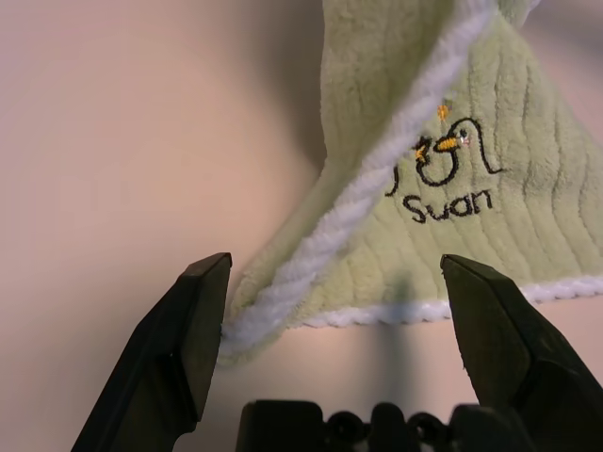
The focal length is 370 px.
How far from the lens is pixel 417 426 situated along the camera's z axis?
0.199 feet

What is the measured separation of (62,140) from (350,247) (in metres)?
0.14

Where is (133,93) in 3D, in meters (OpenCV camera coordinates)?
(-0.086, -0.070, 0.188)

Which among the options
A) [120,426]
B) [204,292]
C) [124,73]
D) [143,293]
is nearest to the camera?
[120,426]

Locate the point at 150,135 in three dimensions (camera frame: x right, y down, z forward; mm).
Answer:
(-71, -45, 173)

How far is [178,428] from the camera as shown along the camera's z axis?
0.08 meters

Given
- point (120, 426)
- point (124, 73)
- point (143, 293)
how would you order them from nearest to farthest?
point (120, 426)
point (143, 293)
point (124, 73)

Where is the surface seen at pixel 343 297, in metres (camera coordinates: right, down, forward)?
(0.017, 0.027, 0.150)

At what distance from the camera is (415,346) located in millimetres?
146

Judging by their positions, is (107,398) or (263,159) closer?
(107,398)

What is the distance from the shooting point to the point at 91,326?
12.4 cm

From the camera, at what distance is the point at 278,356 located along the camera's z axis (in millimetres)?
133

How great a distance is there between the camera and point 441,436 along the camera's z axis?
0.192 feet

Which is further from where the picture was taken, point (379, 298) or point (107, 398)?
point (379, 298)

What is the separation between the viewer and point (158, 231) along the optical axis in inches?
5.80

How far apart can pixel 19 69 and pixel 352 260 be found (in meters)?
0.19

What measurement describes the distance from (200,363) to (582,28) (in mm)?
385

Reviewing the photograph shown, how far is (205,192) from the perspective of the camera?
160mm

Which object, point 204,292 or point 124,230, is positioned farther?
point 124,230

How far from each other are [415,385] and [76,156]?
0.558ft

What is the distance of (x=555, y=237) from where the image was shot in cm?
18.2

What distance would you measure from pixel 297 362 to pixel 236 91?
140 mm

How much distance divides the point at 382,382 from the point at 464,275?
0.06 metres
